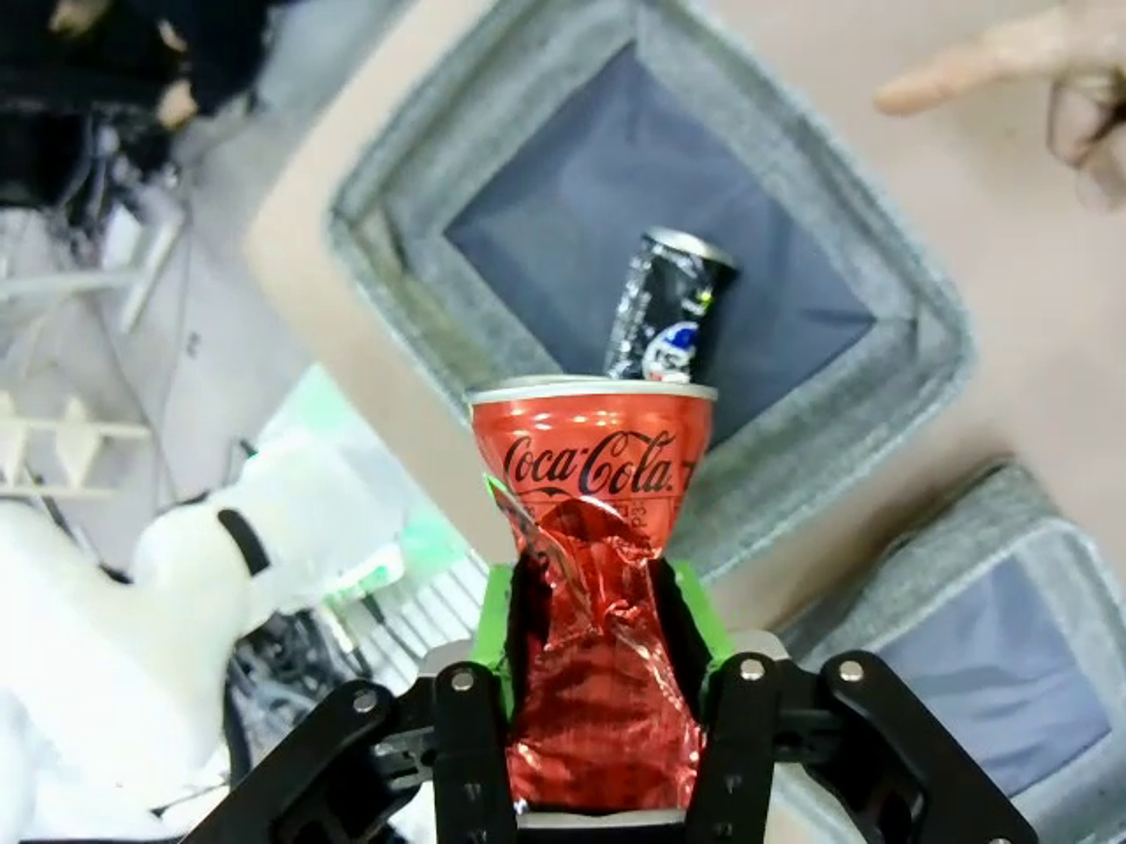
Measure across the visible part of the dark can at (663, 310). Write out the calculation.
True size ~ 4.4 cm
Edges: (623, 294), (704, 327)
Size in the image = sqrt((704 - 623)**2 + (327 - 294)**2) = 87 px
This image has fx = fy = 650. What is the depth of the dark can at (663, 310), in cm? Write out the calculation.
Distance = focal length * true size / size in the image = 650 * 4.4 / 87 = 32.9 cm
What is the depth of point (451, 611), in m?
0.62
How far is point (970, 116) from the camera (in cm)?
27.1
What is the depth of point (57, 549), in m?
0.31
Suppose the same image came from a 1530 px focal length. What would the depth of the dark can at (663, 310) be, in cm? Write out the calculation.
Distance = focal length * true size / size in the image = 1530 * 4.4 / 87 = 77.4 cm
